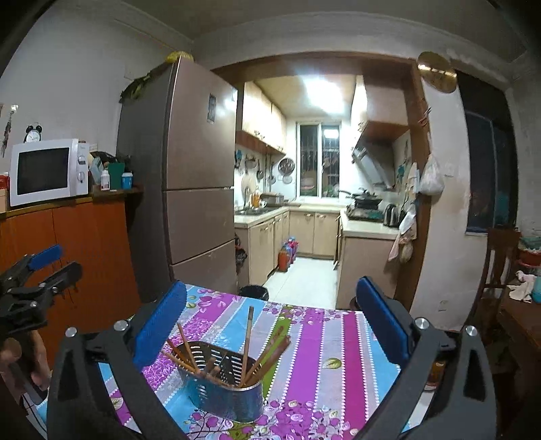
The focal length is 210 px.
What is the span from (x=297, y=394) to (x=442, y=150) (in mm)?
1507

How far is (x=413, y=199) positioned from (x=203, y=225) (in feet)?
4.444

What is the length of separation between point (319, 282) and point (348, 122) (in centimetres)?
261.2

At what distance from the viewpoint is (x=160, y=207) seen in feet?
2.837

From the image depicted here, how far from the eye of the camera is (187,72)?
30.66 inches

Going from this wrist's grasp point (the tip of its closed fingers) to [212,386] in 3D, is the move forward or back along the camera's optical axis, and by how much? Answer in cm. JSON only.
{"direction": "forward", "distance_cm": 9.1}

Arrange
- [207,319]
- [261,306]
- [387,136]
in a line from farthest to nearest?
1. [387,136]
2. [261,306]
3. [207,319]

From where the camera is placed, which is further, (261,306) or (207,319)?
(261,306)

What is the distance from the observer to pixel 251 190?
3.028 m

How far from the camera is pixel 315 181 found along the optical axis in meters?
3.526

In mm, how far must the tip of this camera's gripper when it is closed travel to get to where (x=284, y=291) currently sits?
2196

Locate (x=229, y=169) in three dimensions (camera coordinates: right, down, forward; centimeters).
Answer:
(-26.3, -34.1, 126.3)

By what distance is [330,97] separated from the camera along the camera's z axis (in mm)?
2310

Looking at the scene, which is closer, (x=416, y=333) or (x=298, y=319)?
(x=416, y=333)

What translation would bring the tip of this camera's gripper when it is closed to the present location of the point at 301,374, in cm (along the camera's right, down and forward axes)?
(6.4, 29.7, 23.9)

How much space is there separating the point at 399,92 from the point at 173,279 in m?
2.028

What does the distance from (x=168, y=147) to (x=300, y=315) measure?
855mm

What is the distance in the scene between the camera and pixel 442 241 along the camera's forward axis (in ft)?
3.449

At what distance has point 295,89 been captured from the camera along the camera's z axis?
2.172m

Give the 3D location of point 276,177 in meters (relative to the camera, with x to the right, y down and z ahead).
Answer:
(0.090, -0.810, 3.548)

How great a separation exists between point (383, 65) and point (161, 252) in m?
1.886

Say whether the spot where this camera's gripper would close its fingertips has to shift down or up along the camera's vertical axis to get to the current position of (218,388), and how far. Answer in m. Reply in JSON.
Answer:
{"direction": "down", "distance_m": 0.194}

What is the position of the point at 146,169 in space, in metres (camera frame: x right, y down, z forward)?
(-0.630, -0.274, 0.883)

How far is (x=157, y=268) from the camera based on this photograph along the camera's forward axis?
0.946 meters

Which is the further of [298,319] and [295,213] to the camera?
[295,213]

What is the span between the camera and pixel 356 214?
79.23 inches

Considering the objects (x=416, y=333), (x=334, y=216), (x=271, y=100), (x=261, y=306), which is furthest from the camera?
(x=334, y=216)
